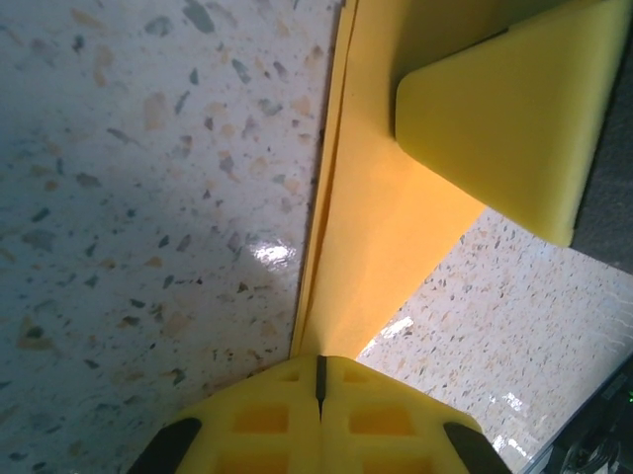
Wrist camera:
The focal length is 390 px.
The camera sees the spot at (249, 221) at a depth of 70 millimetres.
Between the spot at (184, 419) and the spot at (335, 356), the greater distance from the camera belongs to the spot at (335, 356).
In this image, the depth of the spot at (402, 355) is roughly 118 millimetres.
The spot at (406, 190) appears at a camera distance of 91 millimetres.
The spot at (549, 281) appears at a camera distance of 173 millimetres.
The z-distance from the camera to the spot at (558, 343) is 213 millimetres.
